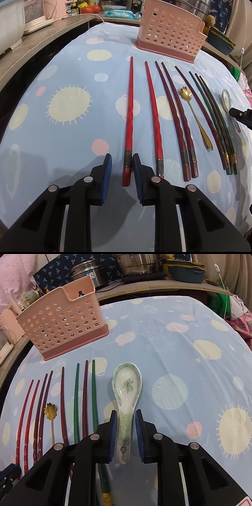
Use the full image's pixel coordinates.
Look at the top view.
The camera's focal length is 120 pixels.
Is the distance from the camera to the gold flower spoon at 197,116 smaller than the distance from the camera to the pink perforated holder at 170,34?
Yes.

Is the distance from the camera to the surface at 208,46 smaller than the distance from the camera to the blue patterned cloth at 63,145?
No.

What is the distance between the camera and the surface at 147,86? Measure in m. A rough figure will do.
0.19 meters.

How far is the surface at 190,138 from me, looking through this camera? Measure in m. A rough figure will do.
0.15 meters.

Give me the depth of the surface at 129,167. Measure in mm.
122 millimeters.

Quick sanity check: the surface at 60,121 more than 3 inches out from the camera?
Yes.

